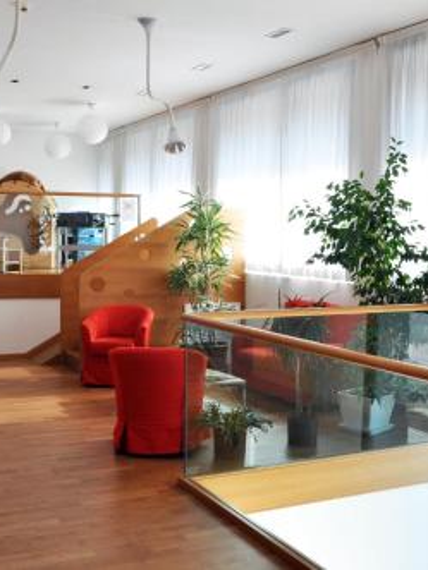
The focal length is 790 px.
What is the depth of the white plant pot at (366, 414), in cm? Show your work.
Edge pixels: (337, 403), (395, 403)
True span ≈ 35.2 cm
Span in pixels = 395 - 337 = 58 px
Distance = focal length * true span / span in pixels = 790 * 35.2 / 58 = 479.4 cm
